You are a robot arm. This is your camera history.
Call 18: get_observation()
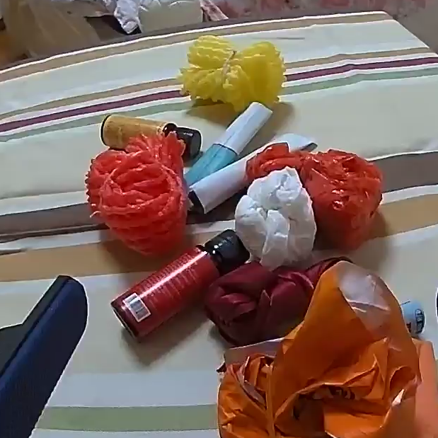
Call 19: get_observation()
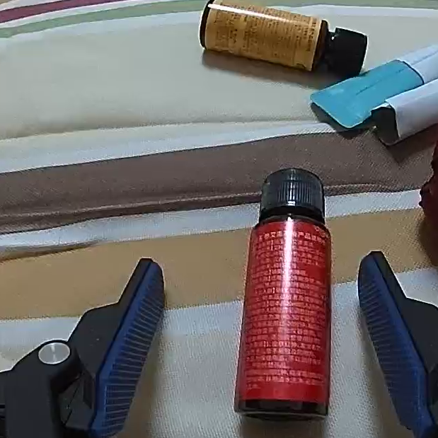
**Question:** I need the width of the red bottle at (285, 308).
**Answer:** 2.3 cm.

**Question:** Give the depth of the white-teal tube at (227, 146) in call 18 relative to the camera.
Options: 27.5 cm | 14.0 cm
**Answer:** 27.5 cm

